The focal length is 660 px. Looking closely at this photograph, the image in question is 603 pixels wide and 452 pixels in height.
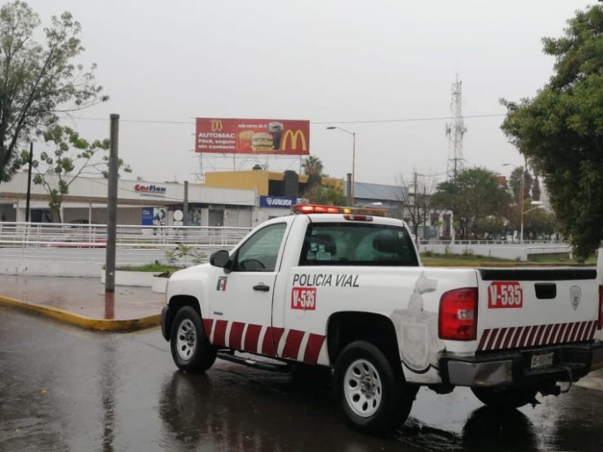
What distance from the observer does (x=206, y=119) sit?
212 ft

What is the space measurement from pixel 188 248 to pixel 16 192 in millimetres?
30046

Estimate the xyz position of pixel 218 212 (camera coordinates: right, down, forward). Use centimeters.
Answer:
(-722, -122, 5734)

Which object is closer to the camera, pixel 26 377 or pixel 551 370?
pixel 551 370

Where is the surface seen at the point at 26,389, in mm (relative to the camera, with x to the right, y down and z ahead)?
(-2879, 1713, 6855)

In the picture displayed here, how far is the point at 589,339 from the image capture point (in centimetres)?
579

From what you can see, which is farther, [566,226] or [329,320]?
[566,226]

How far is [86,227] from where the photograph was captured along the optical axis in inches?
840

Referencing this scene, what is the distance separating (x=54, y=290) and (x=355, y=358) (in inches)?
452

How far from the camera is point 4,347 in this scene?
911 centimetres

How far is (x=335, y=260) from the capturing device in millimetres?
6586

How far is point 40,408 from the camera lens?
618cm

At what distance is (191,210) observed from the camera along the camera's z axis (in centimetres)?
5559

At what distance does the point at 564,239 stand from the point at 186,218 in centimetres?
3110

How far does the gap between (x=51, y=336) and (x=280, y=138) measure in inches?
2194

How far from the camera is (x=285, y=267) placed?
6363 mm

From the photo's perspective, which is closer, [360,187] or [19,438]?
[19,438]

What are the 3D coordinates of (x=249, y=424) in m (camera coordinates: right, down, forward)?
(-0.46, 1.74, 5.76)

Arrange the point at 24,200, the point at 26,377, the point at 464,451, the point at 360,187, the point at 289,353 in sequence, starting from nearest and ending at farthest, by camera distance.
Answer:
1. the point at 464,451
2. the point at 289,353
3. the point at 26,377
4. the point at 24,200
5. the point at 360,187

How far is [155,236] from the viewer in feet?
68.6

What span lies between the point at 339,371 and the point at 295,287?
92cm

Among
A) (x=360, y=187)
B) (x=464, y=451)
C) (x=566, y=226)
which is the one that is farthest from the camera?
(x=360, y=187)

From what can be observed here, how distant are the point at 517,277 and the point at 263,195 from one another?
5770 centimetres
